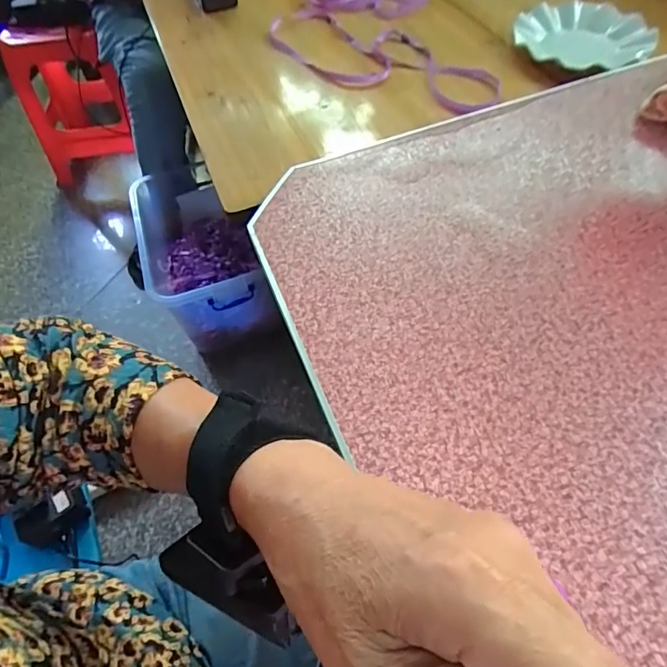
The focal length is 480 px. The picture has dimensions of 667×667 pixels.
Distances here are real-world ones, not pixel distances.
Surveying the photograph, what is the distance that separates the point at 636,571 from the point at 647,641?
0.03m

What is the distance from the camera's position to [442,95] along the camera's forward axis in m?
0.59

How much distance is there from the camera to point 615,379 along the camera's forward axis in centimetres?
34.9

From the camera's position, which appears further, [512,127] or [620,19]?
[620,19]

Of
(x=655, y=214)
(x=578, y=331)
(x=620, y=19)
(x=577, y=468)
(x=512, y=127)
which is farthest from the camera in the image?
(x=620, y=19)

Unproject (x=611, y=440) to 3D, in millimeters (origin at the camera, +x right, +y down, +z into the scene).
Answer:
(187, 71, 326)

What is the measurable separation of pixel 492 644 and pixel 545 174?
0.45 meters

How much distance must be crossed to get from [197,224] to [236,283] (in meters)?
0.44

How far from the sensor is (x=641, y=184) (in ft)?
1.50

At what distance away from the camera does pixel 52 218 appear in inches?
64.72

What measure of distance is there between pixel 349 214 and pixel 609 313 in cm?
24.0

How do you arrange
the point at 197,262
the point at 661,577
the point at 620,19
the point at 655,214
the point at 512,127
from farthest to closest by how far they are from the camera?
the point at 197,262, the point at 620,19, the point at 512,127, the point at 655,214, the point at 661,577

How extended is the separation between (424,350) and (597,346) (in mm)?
130

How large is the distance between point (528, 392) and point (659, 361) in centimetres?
10.2

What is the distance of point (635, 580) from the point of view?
282 mm

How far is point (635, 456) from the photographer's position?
0.32 m

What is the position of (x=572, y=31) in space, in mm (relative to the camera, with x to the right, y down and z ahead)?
(335, -425, 654)

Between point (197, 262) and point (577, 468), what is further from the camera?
point (197, 262)

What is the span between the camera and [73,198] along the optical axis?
5.505ft

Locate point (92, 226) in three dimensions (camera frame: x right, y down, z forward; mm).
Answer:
(-821, -368, 1647)

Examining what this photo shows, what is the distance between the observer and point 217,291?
3.506 ft

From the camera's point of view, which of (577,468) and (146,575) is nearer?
(577,468)

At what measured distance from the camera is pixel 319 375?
37.0 cm
